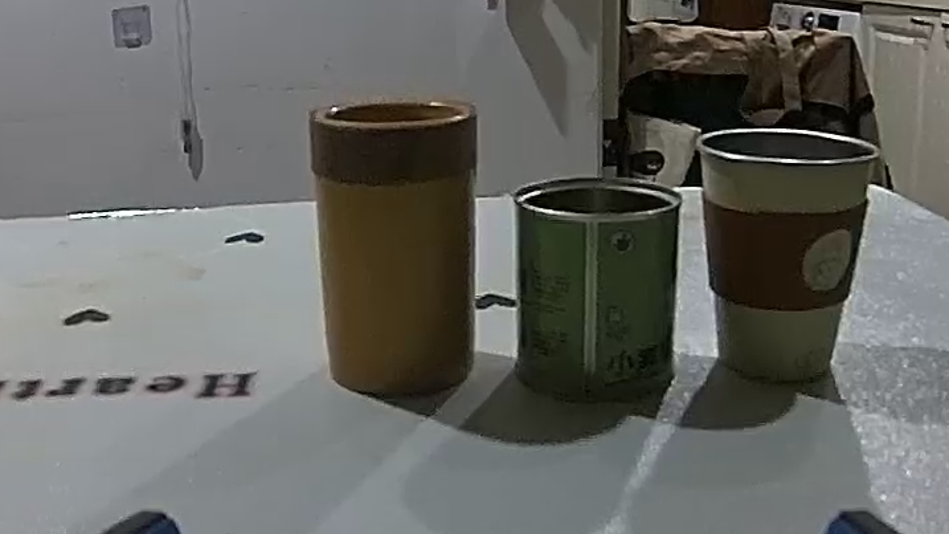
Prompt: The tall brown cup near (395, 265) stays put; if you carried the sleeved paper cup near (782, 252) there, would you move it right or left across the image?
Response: left

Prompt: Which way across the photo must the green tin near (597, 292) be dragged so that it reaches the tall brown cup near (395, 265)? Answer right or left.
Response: left

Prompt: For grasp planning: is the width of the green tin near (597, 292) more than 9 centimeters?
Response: no

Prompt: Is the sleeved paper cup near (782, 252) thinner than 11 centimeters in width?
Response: yes

